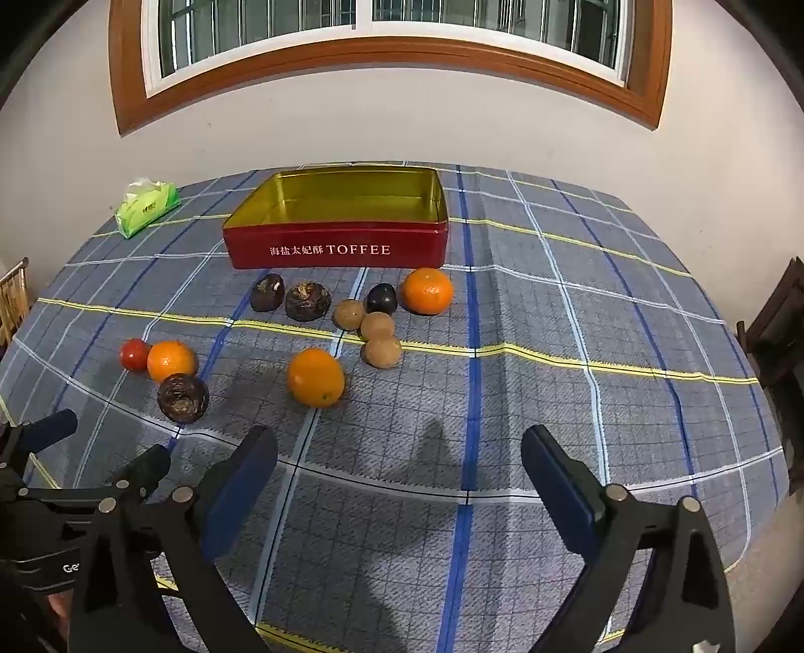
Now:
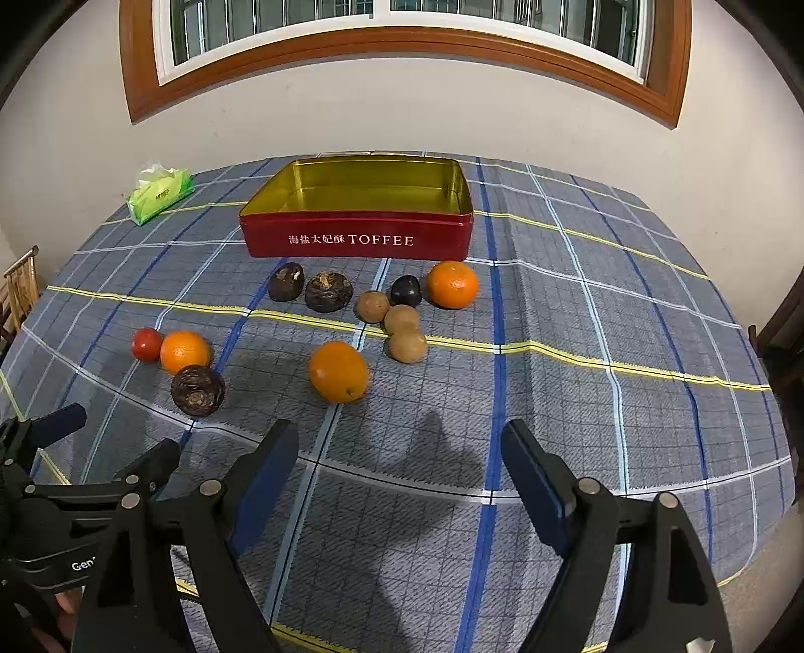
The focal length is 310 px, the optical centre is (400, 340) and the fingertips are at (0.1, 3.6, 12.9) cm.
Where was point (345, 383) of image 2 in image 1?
[322, 389]
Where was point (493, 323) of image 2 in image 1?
[468, 328]
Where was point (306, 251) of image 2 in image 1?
[286, 262]
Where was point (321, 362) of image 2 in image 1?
[299, 369]
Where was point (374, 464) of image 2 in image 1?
[351, 466]
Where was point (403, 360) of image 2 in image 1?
[378, 365]
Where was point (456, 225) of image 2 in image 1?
[432, 233]
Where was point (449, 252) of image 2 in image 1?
[425, 260]
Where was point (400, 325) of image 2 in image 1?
[375, 331]
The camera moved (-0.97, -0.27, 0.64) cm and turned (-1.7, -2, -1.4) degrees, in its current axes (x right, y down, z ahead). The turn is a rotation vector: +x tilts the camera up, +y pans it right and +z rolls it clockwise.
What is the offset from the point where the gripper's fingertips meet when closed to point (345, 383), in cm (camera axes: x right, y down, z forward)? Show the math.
Match in image 1: (322, 389)
Lens distortion: too large to triangulate
Estimated depth ≈ 17.7 cm
Right of the camera = (x - centre x) * depth / focal length = (345 - 400) * 17.7 / 310 = -3.1 cm
Down from the camera = (y - centre y) * depth / focal length = (383 - 340) * 17.7 / 310 = 2.5 cm
Offset = (right, down, depth) - fingertips = (-3.1, 2.5, 17.7) - (0.1, 3.6, 12.9) = (-3.2, -1.1, 4.8) cm
Would the fingertips close on that exact spot? no
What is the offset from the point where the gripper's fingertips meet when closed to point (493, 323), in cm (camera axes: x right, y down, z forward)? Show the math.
Match in image 1: (468, 328)
Lens distortion: too large to triangulate
Estimated depth ≈ 24.0 cm
Right of the camera ≈ 7.4 cm
Down from the camera ≈ -1.4 cm
Offset = (right, down, depth) - fingertips = (7.4, -1.4, 24.0) - (0.1, 3.6, 12.9) = (7.3, -5.0, 11.1) cm
Would the fingertips close on that exact spot? no
